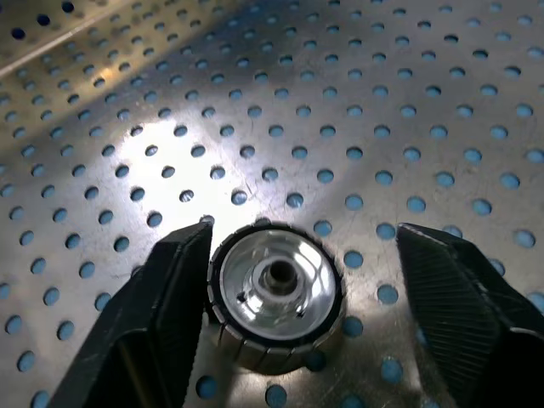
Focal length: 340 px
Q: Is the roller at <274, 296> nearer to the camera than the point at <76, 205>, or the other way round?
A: The roller at <274, 296> is nearer the lens.
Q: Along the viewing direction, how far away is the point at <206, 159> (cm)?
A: I'd estimate 14.9cm.
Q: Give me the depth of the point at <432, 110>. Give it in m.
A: The camera is 0.149m from the point at <432, 110>.
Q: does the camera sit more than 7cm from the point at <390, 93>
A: yep
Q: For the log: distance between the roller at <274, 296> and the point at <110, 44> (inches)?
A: About 7.3in, straight-line.
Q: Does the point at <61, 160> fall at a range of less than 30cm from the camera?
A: yep
